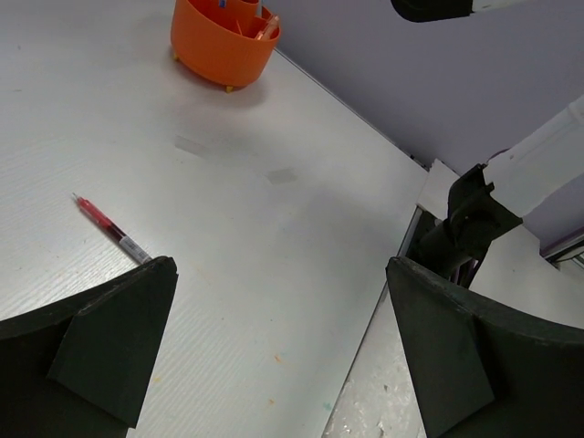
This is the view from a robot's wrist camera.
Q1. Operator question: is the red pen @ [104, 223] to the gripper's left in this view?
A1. yes

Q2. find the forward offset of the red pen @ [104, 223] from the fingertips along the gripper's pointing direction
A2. 0.125 metres

